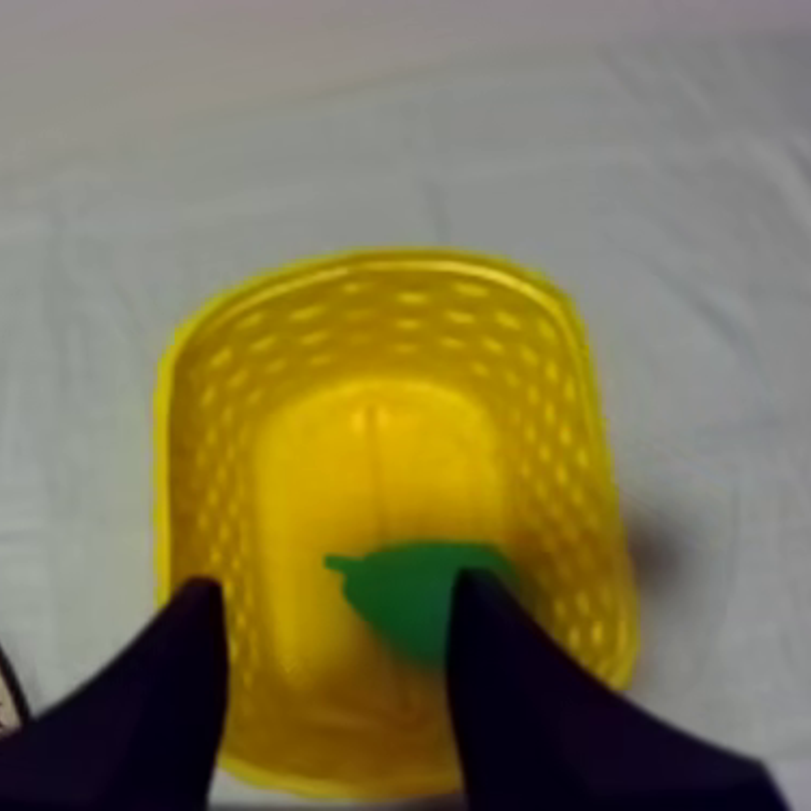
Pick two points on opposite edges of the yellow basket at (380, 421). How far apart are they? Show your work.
True span ≈ 18.1 cm
Opposite edges: (159, 567), (610, 482)
Span in the image = √((610 - 159)² + (567 - 482)²) = 459 px
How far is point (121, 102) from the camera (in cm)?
48.7
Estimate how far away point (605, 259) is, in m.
0.461
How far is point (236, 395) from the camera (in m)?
0.403
